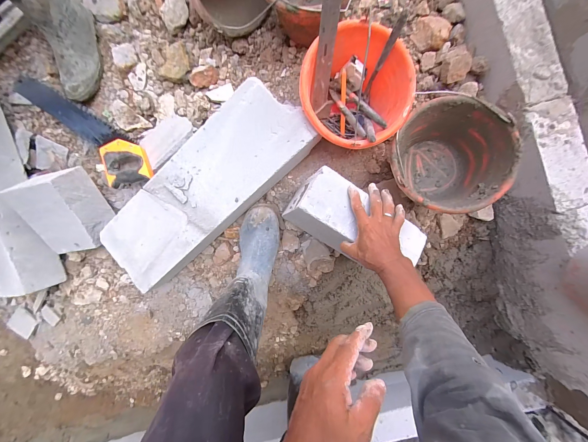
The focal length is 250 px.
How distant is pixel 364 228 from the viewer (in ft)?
1.500

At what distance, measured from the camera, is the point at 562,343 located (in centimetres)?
64.2

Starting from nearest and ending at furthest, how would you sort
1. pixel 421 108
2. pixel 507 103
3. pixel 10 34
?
pixel 421 108
pixel 507 103
pixel 10 34

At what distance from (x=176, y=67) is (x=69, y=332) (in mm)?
884

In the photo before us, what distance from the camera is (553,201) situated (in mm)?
560

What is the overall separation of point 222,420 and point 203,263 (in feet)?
1.660

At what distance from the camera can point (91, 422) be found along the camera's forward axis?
101.4 cm

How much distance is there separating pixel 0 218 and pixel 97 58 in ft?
1.572

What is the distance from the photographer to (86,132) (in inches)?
26.72

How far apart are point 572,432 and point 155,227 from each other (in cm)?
132.9

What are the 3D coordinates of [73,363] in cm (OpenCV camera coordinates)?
(-72.1, 46.7, 82.9)

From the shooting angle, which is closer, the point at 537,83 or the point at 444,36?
the point at 537,83

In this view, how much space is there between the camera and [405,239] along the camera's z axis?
515 millimetres

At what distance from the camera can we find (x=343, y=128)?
64.2 cm

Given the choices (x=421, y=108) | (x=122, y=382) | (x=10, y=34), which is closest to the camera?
(x=421, y=108)

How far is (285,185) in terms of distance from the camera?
681mm

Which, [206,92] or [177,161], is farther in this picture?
[206,92]

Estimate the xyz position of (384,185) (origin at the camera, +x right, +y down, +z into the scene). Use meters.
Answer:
(0.248, -0.097, 0.697)

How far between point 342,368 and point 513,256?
2.388 feet

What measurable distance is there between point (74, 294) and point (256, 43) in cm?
91.2

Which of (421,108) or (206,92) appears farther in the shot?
(206,92)

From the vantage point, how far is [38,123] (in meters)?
0.714

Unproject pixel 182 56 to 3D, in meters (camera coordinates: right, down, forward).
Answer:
(-0.298, -0.439, 0.678)
